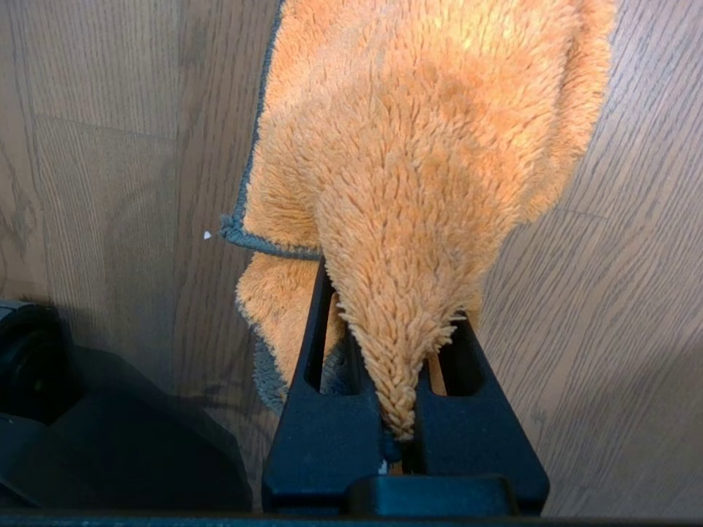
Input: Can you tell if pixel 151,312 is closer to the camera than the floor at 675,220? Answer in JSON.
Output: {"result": false}
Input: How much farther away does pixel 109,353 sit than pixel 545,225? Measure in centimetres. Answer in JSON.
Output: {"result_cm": 9.3}
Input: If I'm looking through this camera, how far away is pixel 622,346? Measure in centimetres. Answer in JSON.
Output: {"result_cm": 44.0}
